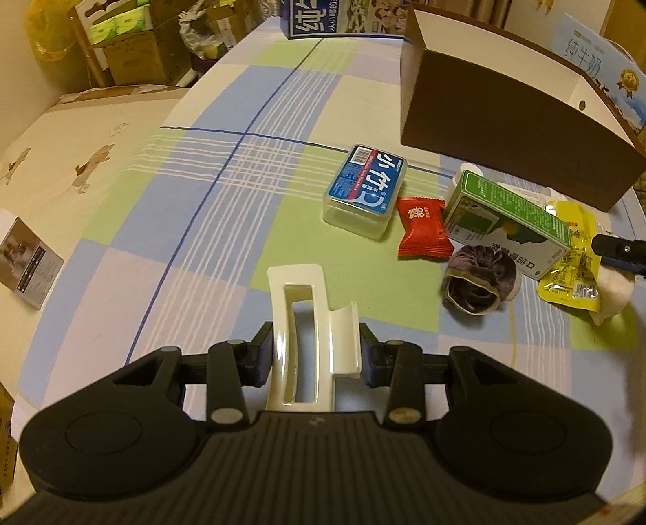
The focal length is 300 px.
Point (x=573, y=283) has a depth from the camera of 0.220 m.
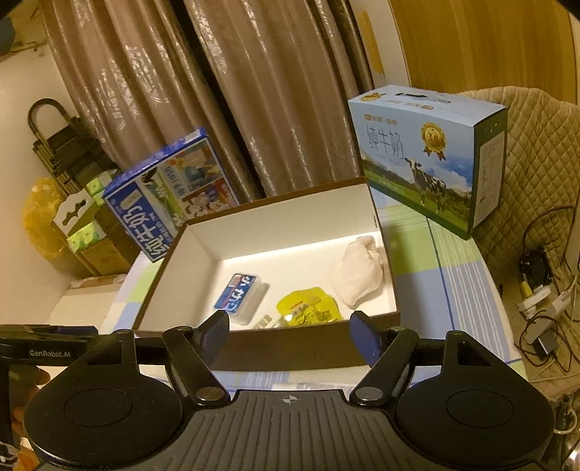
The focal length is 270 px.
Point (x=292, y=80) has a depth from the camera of 1.203 m.
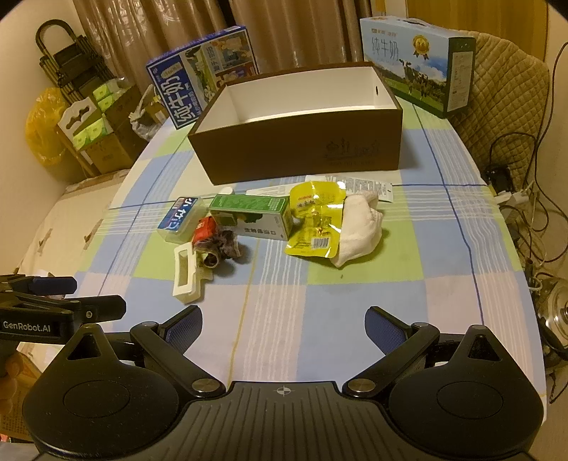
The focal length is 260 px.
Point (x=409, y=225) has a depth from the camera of 0.351 m.
